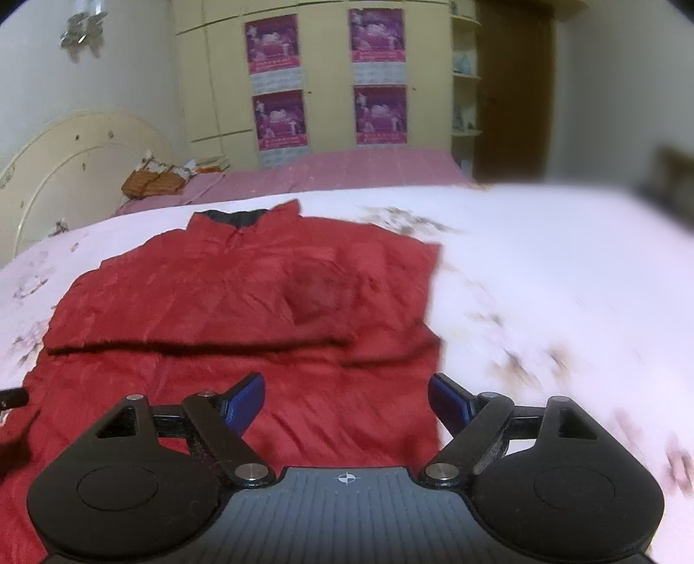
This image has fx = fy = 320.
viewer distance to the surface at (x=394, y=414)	8 inches.
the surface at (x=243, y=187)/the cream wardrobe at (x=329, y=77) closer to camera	The surface at (x=243, y=187).
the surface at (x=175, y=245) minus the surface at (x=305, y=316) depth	5 inches.
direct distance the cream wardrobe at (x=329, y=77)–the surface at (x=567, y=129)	89 inches.
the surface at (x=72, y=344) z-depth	10 inches.
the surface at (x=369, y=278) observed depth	12 inches.
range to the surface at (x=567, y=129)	90 inches.
